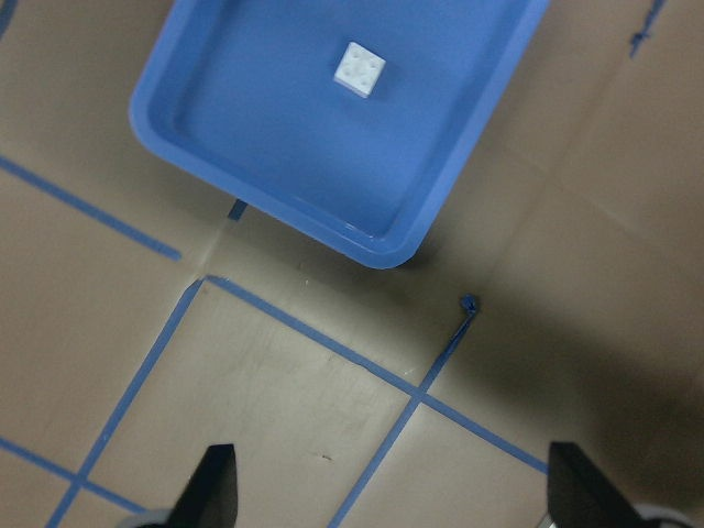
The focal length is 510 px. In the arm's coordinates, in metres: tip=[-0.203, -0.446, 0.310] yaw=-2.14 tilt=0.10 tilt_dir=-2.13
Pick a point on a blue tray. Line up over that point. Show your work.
Blue tray: at (238, 101)
Where the gripper would land: (337, 289)
Offset right in the picture ~ -0.083 m
Offset up in the picture ~ 0.171 m
Picture right, in the arm's axes = (cos(yaw), sin(yaw)) = (cos(-2.14), sin(-2.14)) = (-0.539, -0.842)
Picture up, in the arm's axes = (-sin(yaw), cos(yaw)) = (0.842, -0.539)
Move = offset right * picture right + offset up * picture up = -0.083 * (-0.539, -0.842) + 0.171 * (0.842, -0.539) = (0.189, -0.022) m
New position = tip + move = (-0.203, -0.446) + (0.189, -0.022) = (-0.014, -0.468) m
Distance to move = sqrt(0.189**2 + (-0.022)**2) = 0.190 m
Lined up already (within 0.02 m)? 0.190 >= 0.02, so no
